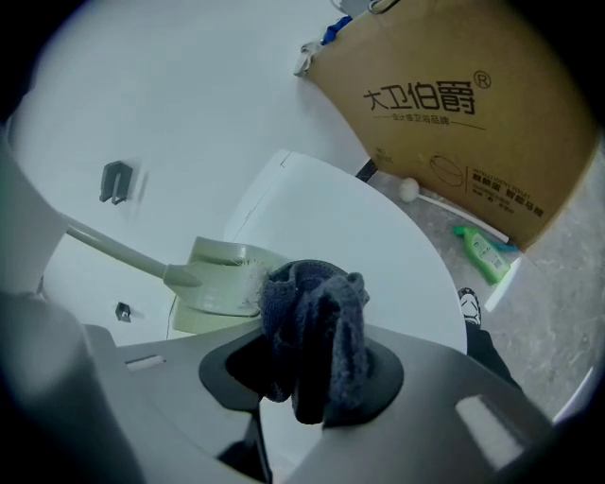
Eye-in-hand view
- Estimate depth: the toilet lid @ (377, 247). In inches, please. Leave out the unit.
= 4.4
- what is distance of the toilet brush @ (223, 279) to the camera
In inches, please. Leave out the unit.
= 5.2
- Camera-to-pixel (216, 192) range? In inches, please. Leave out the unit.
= 22.2
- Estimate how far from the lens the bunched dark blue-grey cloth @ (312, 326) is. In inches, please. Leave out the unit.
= 2.9
